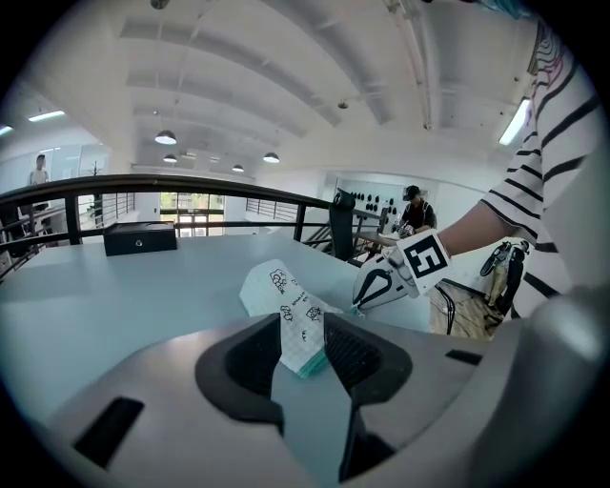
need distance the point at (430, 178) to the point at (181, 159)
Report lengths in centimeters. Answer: Around 855.3cm, point to point.
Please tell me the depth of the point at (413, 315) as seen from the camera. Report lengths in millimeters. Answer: The depth is 287mm.
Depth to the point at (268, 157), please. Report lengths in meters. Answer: It's about 4.484m away.
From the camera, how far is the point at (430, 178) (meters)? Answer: It's roughly 2.882m from the lens.
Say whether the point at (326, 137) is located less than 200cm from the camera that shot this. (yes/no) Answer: no
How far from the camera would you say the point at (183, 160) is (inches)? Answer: 170.3in.
